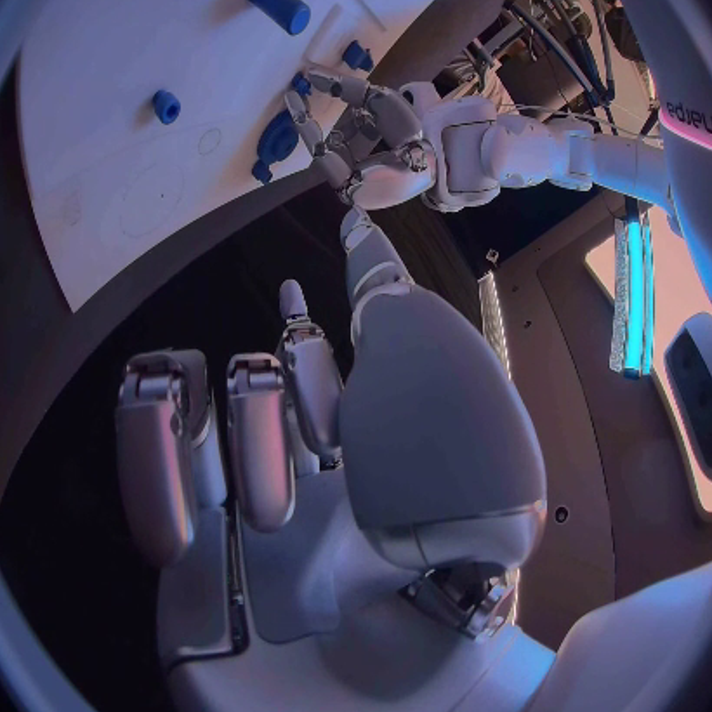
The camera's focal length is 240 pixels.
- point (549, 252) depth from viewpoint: 2.1 meters
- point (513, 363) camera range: 1.9 meters
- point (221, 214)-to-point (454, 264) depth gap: 1.9 meters
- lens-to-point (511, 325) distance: 2.1 meters
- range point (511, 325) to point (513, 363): 0.4 meters
